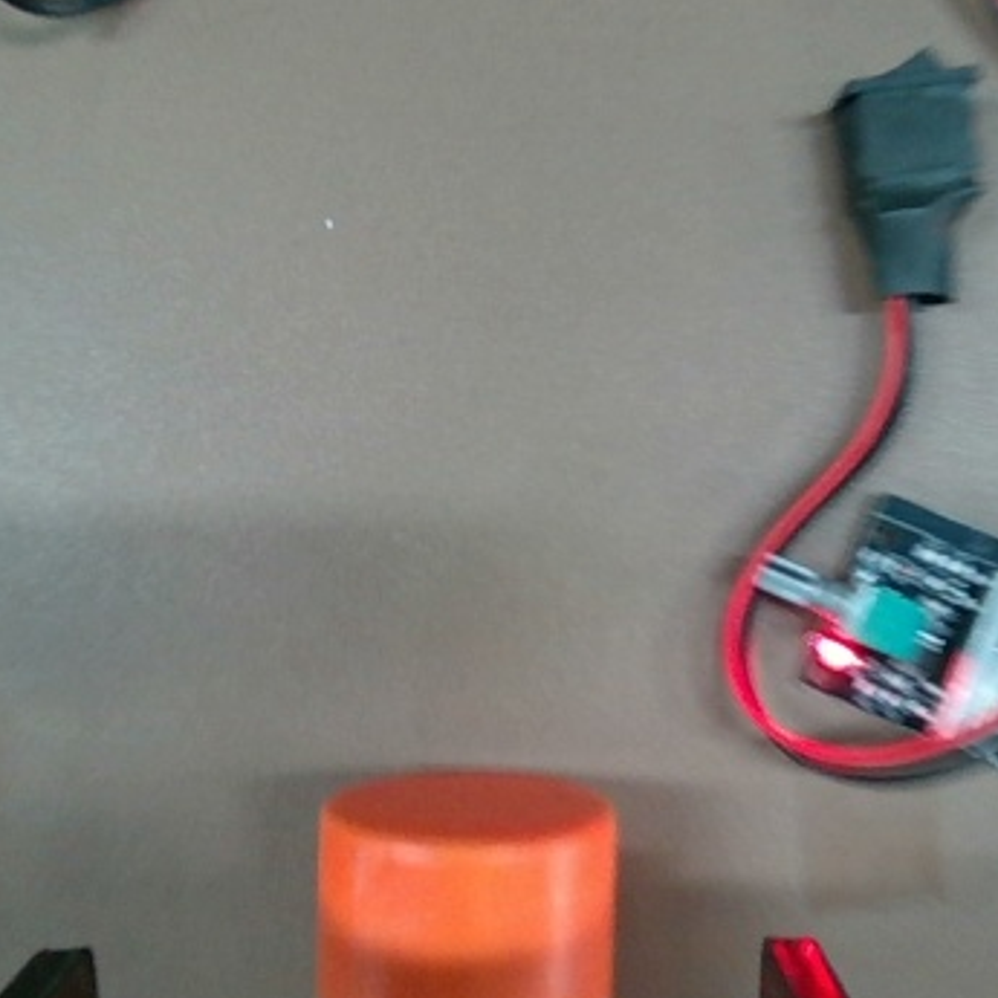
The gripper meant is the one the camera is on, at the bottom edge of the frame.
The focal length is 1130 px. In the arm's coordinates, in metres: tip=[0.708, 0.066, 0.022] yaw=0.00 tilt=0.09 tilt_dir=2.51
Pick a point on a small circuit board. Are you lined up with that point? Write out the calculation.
Small circuit board: at (950, 620)
Spot straight below the gripper: (436, 968)
Error right in the image ≈ 0.082 m
Error up in the image ≈ 0.048 m
Image right, in the arm's axes = (cos(yaw), sin(yaw)) = (cos(0.00), sin(0.00)) = (1.000, 0.000)
Image up, in the arm's axes = (-sin(yaw), cos(yaw)) = (0.000, 1.000)
Move = error right * image right + error up * image up = 0.082 * (1.000, 0.000) + 0.048 * (0.000, 1.000) = (0.082, 0.048) m
Goal = tip + move = (0.708, 0.066) + (0.082, 0.048) = (0.790, 0.114) m
Length of the move = sqrt(0.082^2 + 0.048^2) = 0.095 m
Lined up (within 0.02 m)? 0.095 >= 0.02, so no
